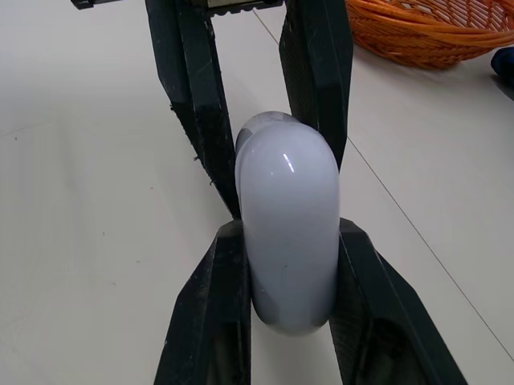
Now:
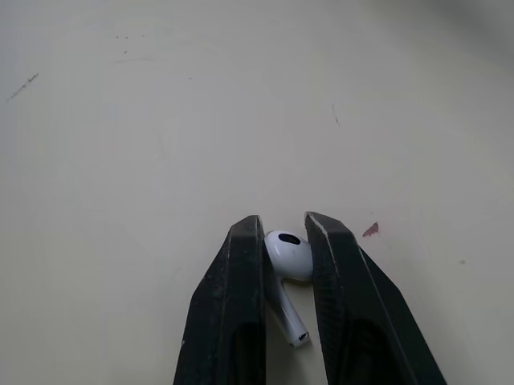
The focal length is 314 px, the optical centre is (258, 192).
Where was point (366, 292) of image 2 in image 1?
on the gripper
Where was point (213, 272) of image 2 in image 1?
on the gripper
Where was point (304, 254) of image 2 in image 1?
moved
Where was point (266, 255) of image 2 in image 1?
on the gripper
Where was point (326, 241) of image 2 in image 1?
on the gripper
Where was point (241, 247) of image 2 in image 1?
on the gripper
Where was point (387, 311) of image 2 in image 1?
on the gripper
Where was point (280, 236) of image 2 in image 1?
moved
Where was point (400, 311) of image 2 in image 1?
on the gripper
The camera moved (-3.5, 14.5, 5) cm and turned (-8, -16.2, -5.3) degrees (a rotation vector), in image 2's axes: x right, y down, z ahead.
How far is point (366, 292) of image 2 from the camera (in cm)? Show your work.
Same point in image 1: it moves with the camera, so can't triangulate
Depth ≈ 6.6 cm
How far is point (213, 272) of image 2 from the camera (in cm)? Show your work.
Same point in image 1: it moves with the camera, so can't triangulate
Depth ≈ 7.2 cm
